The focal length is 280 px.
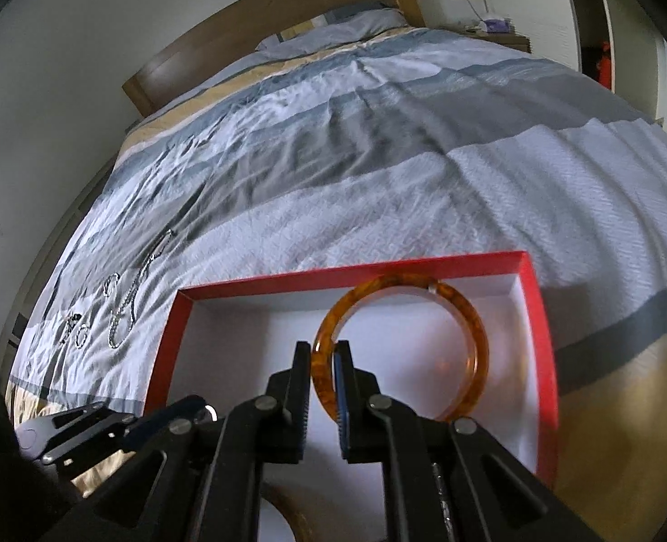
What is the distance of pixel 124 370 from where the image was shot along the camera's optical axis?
0.682ft

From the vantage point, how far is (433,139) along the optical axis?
0.228 metres

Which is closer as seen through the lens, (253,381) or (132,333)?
(253,381)

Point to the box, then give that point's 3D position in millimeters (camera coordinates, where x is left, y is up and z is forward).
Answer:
(349, 273), at (-8, -1, 131)

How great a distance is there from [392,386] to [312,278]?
0.222 feet

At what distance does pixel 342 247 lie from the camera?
18.8 centimetres

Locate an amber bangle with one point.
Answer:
(464, 320)

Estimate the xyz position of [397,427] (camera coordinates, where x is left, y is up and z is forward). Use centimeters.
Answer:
(-1.8, -4.3, 6.6)

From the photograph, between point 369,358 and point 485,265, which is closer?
point 485,265

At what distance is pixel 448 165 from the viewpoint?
0.653 feet

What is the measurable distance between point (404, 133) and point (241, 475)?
290 millimetres

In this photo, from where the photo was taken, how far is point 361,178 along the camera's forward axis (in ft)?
0.736

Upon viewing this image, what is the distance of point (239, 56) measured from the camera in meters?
1.162

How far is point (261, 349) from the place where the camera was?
16.6 centimetres

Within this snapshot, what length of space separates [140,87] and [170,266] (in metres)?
1.864

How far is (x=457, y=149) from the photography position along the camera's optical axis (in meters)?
0.207

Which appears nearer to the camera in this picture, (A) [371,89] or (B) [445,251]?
(B) [445,251]

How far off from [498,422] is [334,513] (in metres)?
0.090

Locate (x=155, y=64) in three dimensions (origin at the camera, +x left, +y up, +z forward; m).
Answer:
(1.089, 1.308, 1.099)
